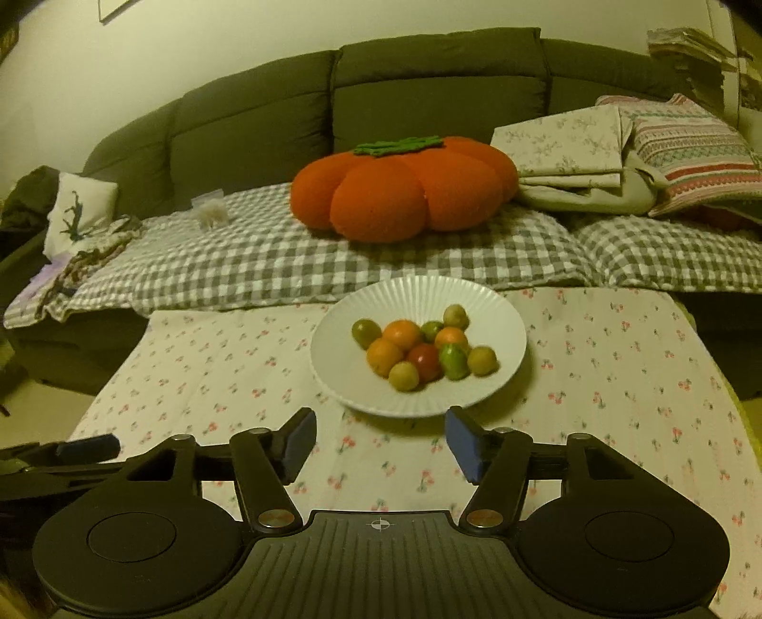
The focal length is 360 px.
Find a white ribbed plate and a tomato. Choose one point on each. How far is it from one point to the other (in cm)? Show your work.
White ribbed plate: at (422, 297), depth ≈ 41.5 cm
Tomato: at (424, 355), depth ≈ 32.8 cm
Gap across the image ≈ 6.2 cm
Depth gap = 41.5 - 32.8 = 8.7 cm
Straight-line distance = √(gap across the image² + depth gap²) = √(6.2² + 8.7²) = 10.7 cm
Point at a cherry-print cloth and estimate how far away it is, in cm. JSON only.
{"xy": [617, 366], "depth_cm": 31.3}
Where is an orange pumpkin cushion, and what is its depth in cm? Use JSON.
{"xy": [453, 185], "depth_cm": 42.2}
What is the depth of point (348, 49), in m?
0.822
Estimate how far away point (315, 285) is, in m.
0.473
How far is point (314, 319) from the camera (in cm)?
45.5
